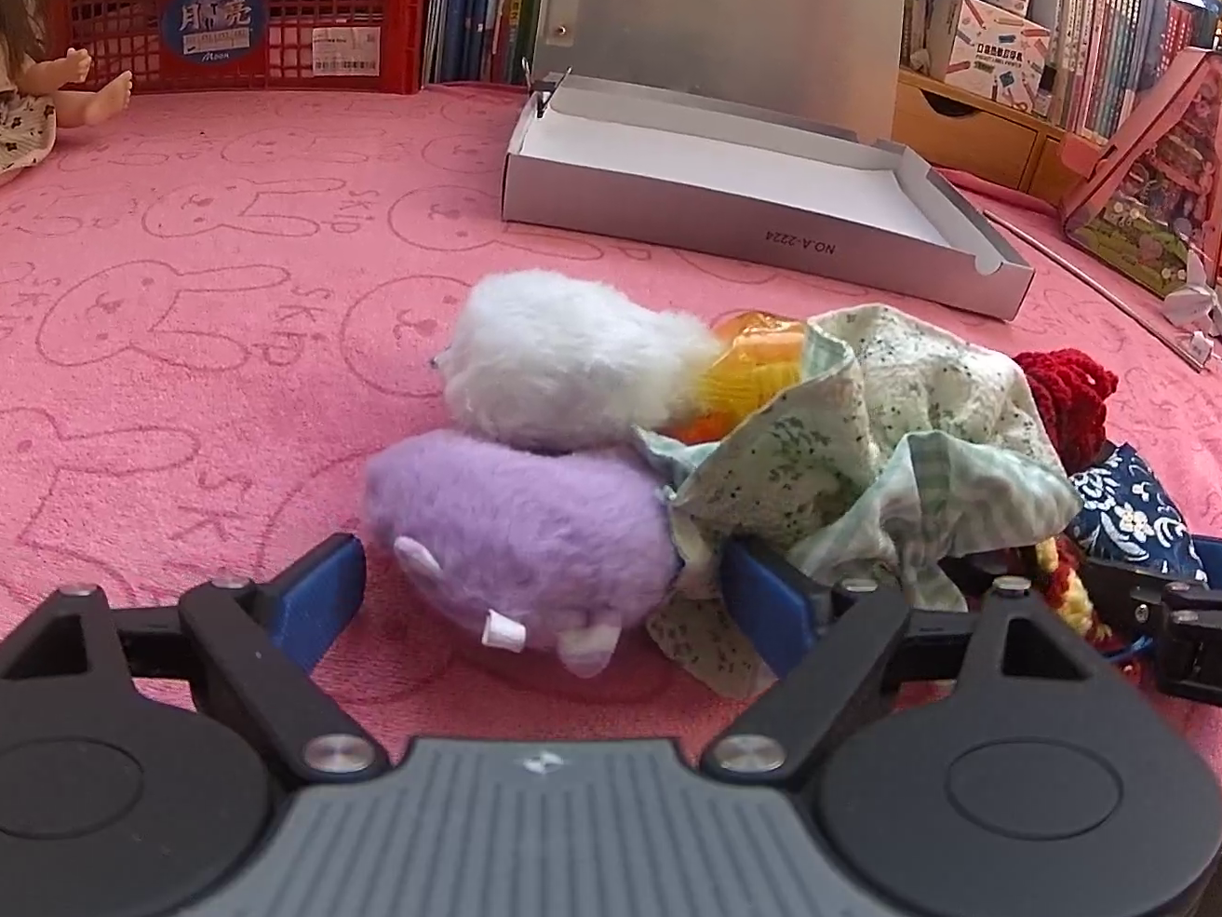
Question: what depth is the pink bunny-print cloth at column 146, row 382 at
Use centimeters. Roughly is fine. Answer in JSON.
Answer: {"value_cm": 21}

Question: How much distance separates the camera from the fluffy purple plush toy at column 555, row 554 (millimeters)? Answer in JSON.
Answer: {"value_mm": 132}

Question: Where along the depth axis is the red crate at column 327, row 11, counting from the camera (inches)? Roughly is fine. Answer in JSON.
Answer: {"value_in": 20}

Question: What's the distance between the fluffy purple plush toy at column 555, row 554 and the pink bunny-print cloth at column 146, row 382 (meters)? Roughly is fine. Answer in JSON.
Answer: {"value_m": 0.16}

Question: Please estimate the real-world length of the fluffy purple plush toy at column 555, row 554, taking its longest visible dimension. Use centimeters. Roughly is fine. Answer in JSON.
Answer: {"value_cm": 6}

